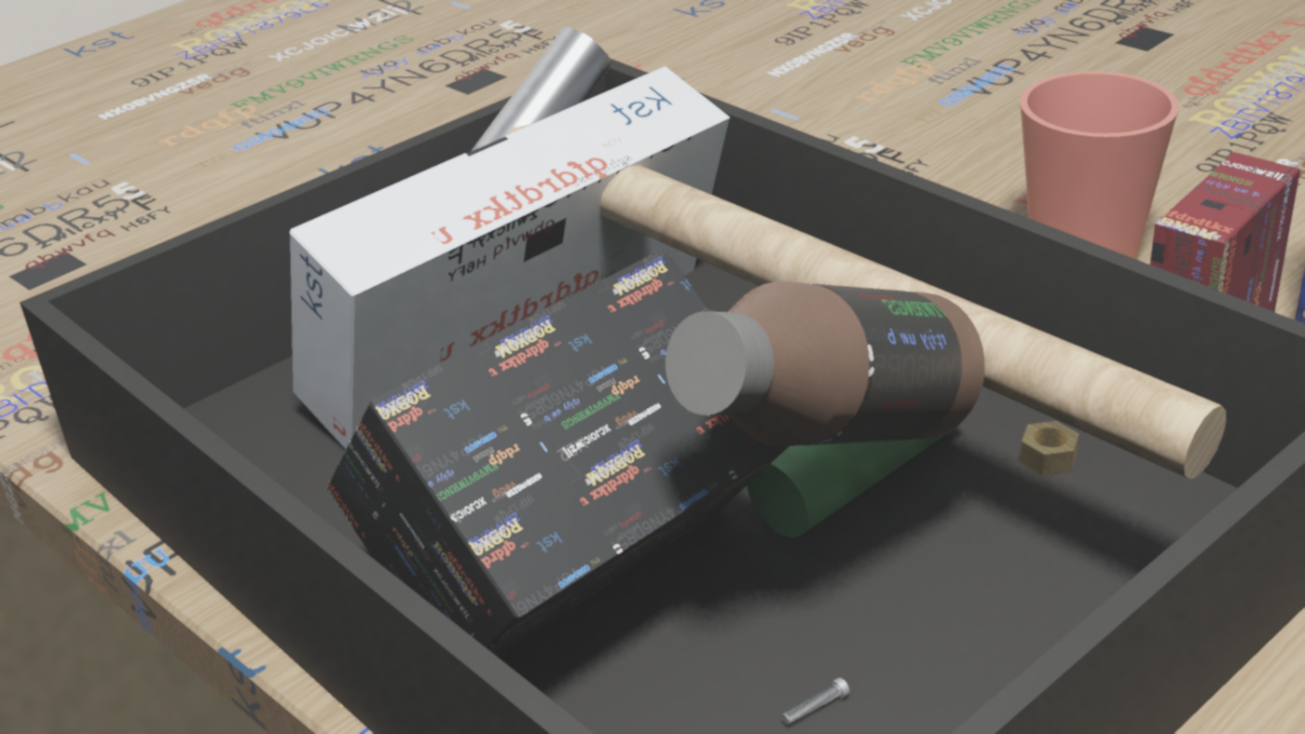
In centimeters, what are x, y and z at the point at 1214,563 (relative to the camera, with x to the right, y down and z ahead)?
(16.3, 5.7, 46.6)

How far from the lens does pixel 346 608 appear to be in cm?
48.9

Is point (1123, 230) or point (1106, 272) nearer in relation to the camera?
point (1106, 272)

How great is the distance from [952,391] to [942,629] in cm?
8.2

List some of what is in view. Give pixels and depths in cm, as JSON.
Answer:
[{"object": "nut", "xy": [1049, 448], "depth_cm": 60.1}, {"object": "bolt", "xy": [817, 700], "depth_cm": 51.0}]

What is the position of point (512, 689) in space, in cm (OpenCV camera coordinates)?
(-3.7, 8.6, 42.8)

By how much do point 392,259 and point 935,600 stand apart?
0.756ft

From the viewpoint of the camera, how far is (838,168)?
0.677m

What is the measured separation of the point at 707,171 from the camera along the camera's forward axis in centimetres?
69.6

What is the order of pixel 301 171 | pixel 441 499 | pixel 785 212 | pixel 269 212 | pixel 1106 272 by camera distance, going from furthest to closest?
pixel 301 171, pixel 785 212, pixel 269 212, pixel 1106 272, pixel 441 499

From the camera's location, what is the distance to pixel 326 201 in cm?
68.7

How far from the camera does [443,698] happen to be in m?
0.460

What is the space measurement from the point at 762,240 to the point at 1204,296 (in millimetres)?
159

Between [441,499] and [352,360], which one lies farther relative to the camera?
[352,360]

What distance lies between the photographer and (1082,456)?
0.612 meters

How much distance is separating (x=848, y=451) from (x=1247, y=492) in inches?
5.82

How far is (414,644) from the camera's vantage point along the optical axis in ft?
1.506

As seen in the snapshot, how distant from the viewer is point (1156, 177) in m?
0.696
